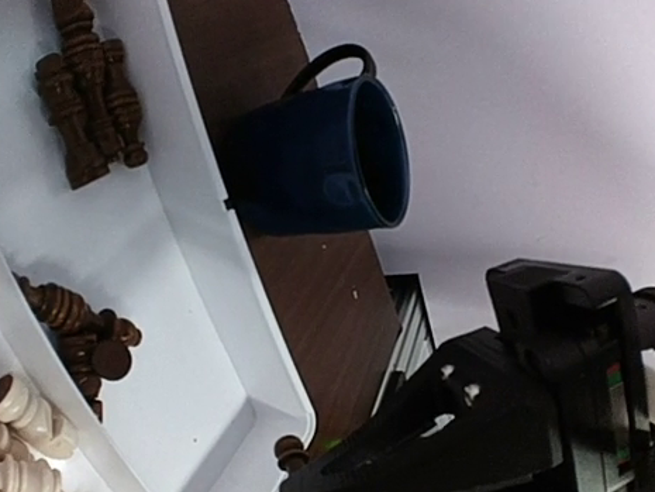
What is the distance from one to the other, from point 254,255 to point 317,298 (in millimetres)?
84

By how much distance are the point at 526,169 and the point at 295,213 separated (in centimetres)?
27.7

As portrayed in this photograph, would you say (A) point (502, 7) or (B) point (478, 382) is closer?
(B) point (478, 382)

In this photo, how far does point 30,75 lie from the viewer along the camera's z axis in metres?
0.157

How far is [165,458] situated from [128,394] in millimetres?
39

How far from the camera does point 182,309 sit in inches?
8.94

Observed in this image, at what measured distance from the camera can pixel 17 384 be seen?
0.434 feet

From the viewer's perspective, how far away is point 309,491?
4.63 inches

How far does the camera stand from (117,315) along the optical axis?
0.191 m

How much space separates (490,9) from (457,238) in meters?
0.249

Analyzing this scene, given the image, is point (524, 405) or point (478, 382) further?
point (478, 382)

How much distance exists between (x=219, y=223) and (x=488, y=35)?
0.301m

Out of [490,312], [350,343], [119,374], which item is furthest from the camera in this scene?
[490,312]

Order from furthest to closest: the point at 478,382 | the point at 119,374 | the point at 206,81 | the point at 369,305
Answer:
the point at 369,305 > the point at 206,81 > the point at 119,374 > the point at 478,382

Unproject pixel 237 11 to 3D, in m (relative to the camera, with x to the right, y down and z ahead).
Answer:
(-0.061, -0.157, 0.290)

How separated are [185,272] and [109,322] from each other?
62mm

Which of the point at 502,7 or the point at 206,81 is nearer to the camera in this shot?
the point at 206,81

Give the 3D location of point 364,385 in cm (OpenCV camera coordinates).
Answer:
(3.3, 12.6, 41.7)

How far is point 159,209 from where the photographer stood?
0.220 m

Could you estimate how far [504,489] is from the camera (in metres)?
0.123

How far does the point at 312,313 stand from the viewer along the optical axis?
349 mm

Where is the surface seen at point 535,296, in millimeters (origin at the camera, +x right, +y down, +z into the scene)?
(55, 13, 115)

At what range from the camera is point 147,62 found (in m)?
0.188
